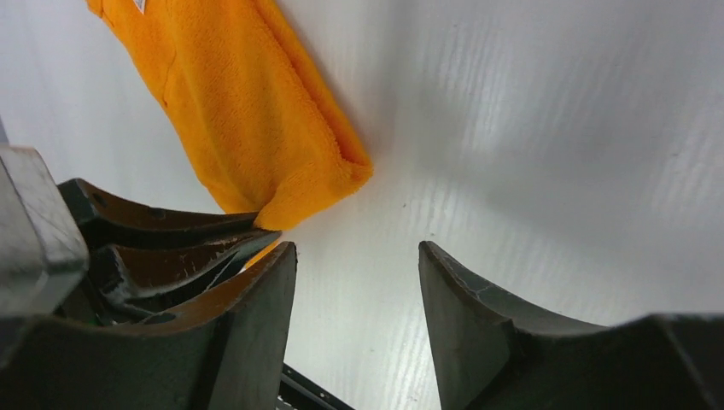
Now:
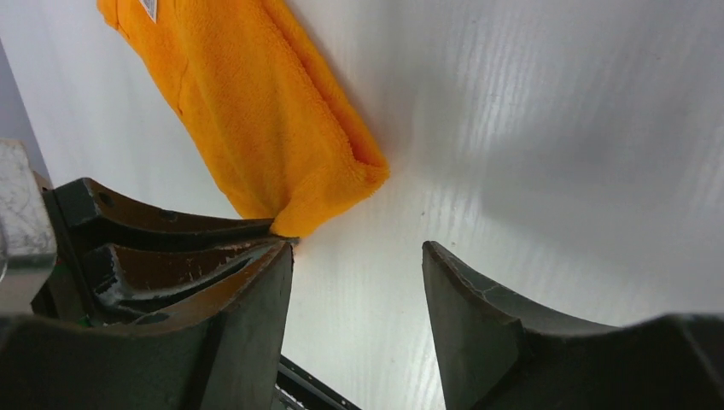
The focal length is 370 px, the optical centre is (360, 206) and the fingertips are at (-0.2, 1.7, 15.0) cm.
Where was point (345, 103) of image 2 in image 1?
[332, 104]
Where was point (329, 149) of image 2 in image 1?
[317, 147]
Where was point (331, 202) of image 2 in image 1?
[317, 197]
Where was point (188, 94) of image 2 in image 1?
[174, 86]
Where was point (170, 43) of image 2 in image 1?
[158, 35]
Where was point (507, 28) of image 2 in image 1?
[486, 32]
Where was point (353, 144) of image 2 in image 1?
[339, 143]
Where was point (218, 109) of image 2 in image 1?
[204, 103]
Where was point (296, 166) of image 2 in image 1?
[282, 161]
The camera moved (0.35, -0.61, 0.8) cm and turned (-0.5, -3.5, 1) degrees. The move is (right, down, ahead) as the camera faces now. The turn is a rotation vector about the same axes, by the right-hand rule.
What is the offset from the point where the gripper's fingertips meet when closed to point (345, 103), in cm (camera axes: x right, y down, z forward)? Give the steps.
In image 1: (332, 104)
Lens distortion: small
Corrected for the turn = (332, 104) rotated by (0.5, 3.5, -1) degrees = (353, 101)
Shift in x = 353 - 345 = 8 px, too small to triangulate
Depth ≈ 18.2 cm
Right of the camera = (x - centre x) × depth / focal length = (345 - 360) × 18.2 / 370 = -0.7 cm
Down from the camera = (y - centre y) × depth / focal length = (103 - 206) × 18.2 / 370 = -5.1 cm
From the fingertips = (right, down, depth) - fingertips = (-0.7, -5.1, 18.2) - (-0.2, 1.7, 15.0) = (-0.5, -6.8, 3.2) cm
Between the fingers? no
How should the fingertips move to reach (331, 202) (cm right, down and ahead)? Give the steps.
In image 1: (317, 197)
Lens distortion: small
Corrected for the turn = (317, 197) rotated by (0.5, 3.5, -1) degrees = (340, 194)
Shift in x = 340 - 331 = 9 px, too small to triangulate
Depth ≈ 19.0 cm
Right of the camera = (x - centre x) × depth / focal length = (331 - 360) × 19.0 / 370 = -1.5 cm
Down from the camera = (y - centre y) × depth / focal length = (202 - 206) × 19.0 / 370 = -0.2 cm
From the fingertips = (right, down, depth) - fingertips = (-1.5, -0.2, 19.0) - (-0.2, 1.7, 15.0) = (-1.3, -1.9, 4.0) cm
Between the fingers? no
